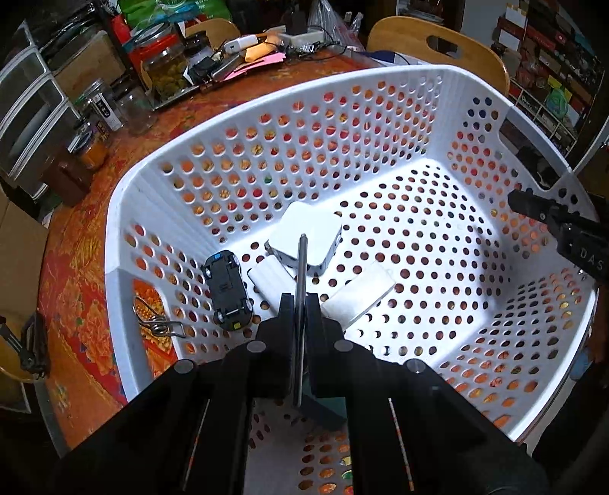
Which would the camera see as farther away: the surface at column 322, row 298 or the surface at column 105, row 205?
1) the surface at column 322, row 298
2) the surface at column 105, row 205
2
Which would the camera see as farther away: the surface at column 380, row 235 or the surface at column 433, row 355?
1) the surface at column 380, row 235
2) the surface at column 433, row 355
1
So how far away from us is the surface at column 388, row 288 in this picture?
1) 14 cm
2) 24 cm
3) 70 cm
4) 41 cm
1
